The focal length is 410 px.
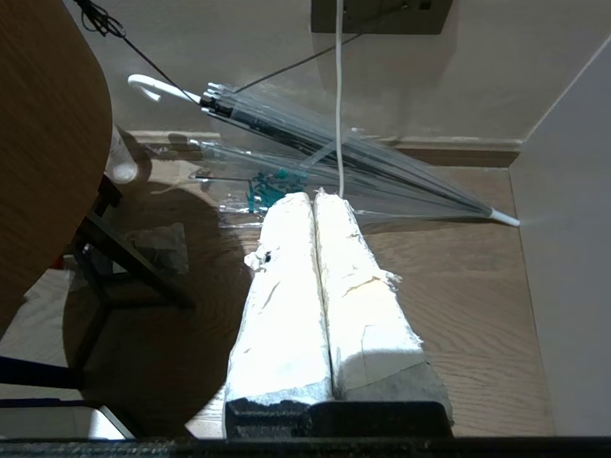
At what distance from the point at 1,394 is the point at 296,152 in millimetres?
634

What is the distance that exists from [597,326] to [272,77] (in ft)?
1.935

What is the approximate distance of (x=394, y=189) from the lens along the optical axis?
29.01 inches

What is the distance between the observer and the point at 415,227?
2.638ft

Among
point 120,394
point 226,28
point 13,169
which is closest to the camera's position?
point 13,169

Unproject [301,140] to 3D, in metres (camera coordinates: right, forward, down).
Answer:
(-0.009, 0.681, -0.145)

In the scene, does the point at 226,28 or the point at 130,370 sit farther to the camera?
the point at 130,370

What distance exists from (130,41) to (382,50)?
0.370 metres

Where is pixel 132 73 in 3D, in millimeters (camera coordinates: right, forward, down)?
(-284, 650, -254)

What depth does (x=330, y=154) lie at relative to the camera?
0.684m

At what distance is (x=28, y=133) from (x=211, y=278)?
21.16 inches

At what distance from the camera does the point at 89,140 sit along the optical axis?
31.1cm

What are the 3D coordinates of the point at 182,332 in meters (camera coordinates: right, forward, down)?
(-0.223, 0.723, 0.187)

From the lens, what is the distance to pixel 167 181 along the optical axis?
32.98 inches

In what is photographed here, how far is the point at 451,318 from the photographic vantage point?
2.435 feet

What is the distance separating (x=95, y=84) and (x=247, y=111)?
0.342 metres

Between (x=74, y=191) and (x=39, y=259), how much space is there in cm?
5.6

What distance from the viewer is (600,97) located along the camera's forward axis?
59.4 centimetres

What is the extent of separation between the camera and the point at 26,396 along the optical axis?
2.079ft

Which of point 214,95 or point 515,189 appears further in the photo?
point 515,189

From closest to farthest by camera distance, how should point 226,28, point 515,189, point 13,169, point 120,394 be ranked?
point 13,169 < point 226,28 < point 120,394 < point 515,189

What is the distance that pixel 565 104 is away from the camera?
0.672m

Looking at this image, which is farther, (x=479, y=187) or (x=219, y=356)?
(x=479, y=187)
